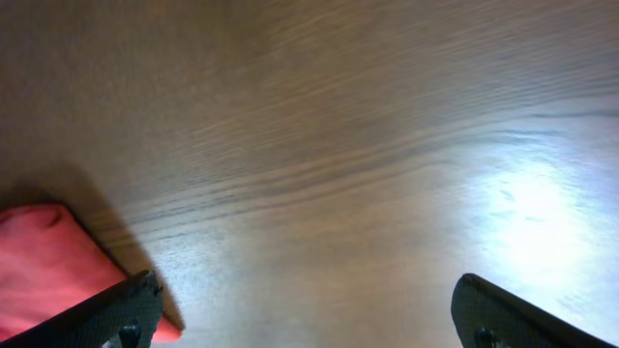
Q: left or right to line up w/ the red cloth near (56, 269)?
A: left
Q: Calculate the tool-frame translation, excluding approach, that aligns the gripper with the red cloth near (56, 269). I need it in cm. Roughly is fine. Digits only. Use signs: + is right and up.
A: (-19, -10)
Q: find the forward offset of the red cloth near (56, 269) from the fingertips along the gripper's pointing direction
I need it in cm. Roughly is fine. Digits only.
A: 11
